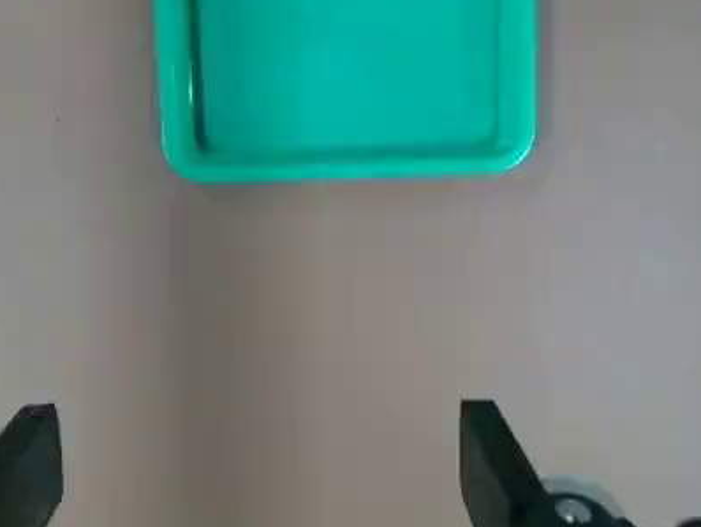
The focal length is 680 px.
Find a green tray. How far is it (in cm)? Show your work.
Position in the image: (347, 22)
Endpoints: (154, 33), (538, 19)
Span in pixels = sqrt((538 - 154)^2 + (33 - 19)^2) = 384 px
Physical span ≈ 33.9 cm
Distance from the camera = focal length * physical span / span in pixels = 680 * 33.9 / 384 = 60.0 cm
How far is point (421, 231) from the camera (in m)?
0.639
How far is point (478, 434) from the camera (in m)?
0.126
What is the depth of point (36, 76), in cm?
63.6
